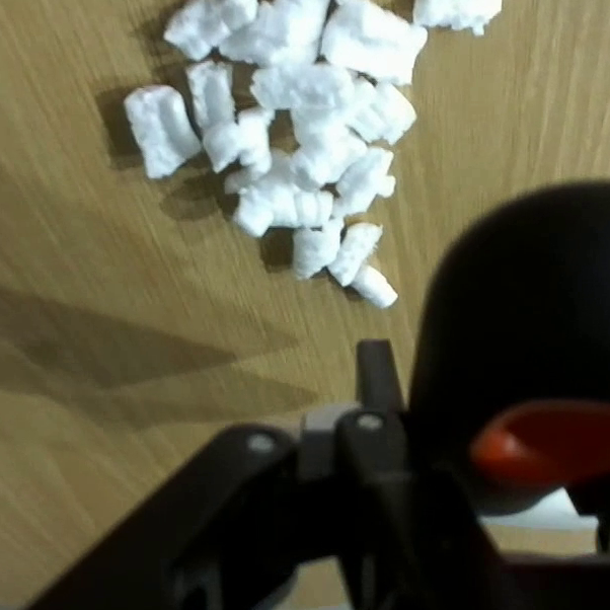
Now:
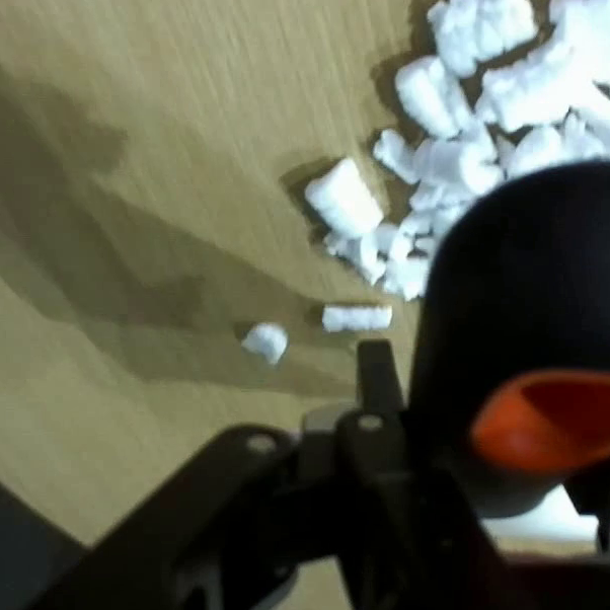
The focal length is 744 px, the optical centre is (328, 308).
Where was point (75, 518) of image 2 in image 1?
out of view
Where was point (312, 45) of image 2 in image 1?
out of view
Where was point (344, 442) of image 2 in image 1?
on the gripper
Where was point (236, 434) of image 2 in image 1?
on the gripper
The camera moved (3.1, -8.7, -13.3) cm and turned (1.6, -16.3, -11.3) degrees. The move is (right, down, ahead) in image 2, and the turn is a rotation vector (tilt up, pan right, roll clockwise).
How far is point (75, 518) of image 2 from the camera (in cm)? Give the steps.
Match in image 1: out of view, so can't triangulate
Depth by eye ~ 55.8 cm
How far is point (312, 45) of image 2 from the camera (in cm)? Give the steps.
Match in image 1: out of view, so can't triangulate
Depth by eye ~ 26.2 cm
